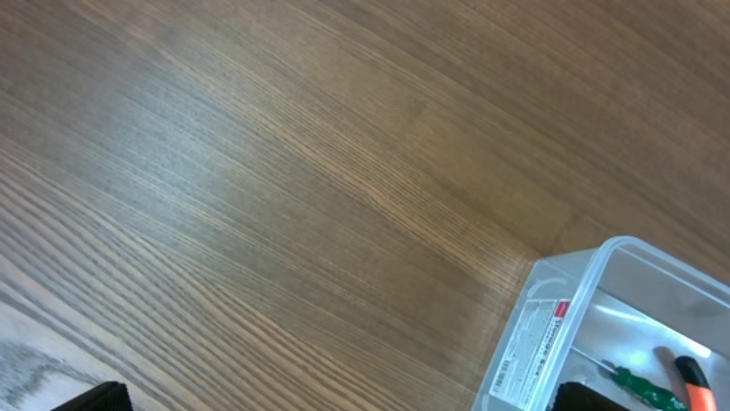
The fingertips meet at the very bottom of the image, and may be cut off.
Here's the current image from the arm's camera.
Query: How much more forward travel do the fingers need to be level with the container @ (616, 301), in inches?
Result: around 10.1 inches
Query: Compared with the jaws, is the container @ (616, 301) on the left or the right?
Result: right
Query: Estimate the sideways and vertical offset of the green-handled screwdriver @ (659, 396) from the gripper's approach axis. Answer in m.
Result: 0.271 metres to the right, 0.210 metres down
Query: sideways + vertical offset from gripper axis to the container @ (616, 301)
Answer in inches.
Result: 9.3 inches to the right, 5.5 inches down
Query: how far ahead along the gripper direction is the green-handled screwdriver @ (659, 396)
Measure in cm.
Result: around 21.3 centimetres
